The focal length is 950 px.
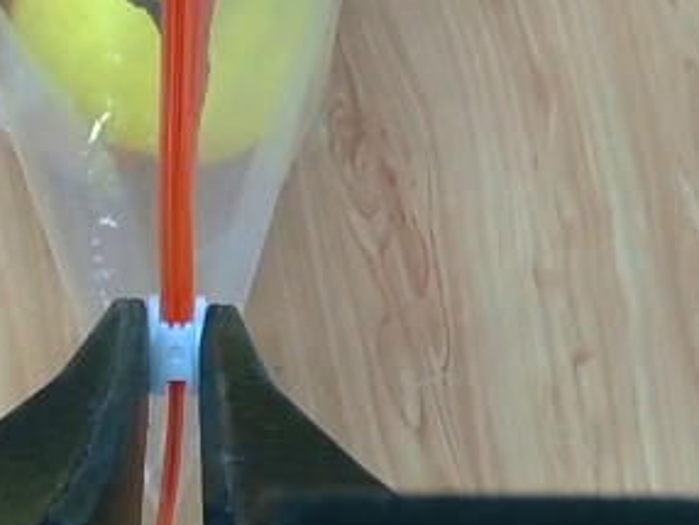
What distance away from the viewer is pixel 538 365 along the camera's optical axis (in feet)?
1.34

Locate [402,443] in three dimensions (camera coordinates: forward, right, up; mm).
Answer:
(381, 19, -70)

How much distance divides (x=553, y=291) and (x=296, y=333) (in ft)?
0.38

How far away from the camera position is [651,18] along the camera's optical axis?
44.2 centimetres

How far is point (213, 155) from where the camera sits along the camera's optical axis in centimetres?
15.9

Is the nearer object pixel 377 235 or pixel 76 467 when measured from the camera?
pixel 76 467

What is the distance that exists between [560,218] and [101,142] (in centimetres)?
26.6

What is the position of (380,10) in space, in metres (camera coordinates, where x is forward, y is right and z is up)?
(0.388, 0.012, 0.103)

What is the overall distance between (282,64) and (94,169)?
4.7 cm

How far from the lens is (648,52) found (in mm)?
441

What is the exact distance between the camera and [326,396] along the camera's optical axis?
1.212ft

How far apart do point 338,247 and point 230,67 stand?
0.22m

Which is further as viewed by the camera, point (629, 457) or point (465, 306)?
point (629, 457)

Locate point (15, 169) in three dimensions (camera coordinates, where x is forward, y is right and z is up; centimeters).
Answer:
(32.7, -11.9, 3.3)

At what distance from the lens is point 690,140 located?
0.45m

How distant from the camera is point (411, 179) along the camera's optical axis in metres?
0.39

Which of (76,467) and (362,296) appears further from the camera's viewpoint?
(362,296)

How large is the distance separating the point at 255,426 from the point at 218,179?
0.242ft

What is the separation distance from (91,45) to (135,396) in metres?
0.10

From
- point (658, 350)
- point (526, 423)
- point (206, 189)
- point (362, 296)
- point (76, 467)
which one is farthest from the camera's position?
point (658, 350)

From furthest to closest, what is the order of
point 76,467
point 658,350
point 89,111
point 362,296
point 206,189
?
point 658,350, point 362,296, point 89,111, point 206,189, point 76,467

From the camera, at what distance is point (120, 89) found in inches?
7.38

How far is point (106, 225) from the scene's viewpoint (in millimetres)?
191
